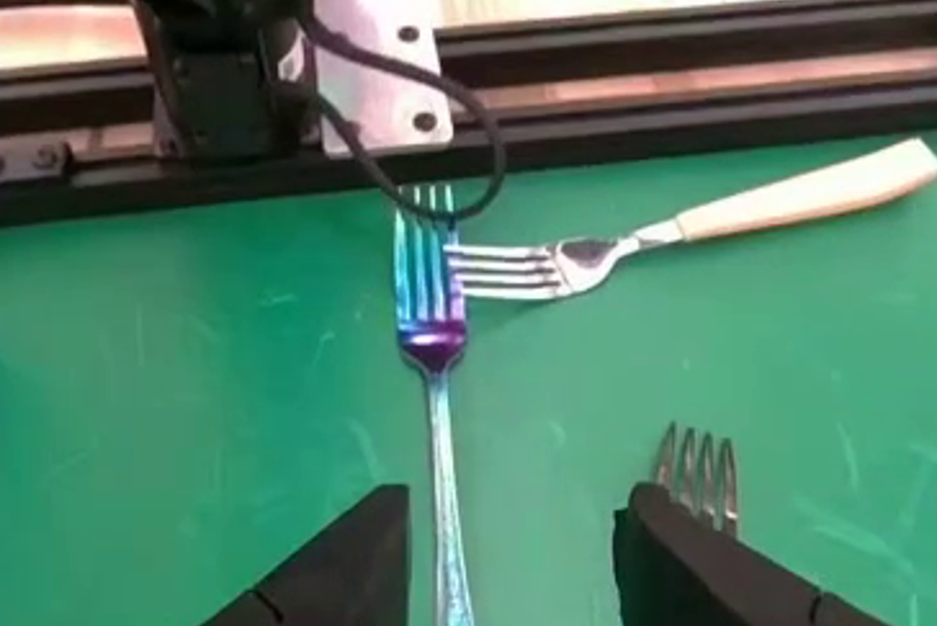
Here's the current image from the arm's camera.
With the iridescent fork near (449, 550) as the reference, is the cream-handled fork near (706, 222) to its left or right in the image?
right
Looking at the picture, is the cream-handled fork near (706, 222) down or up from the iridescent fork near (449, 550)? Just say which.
up
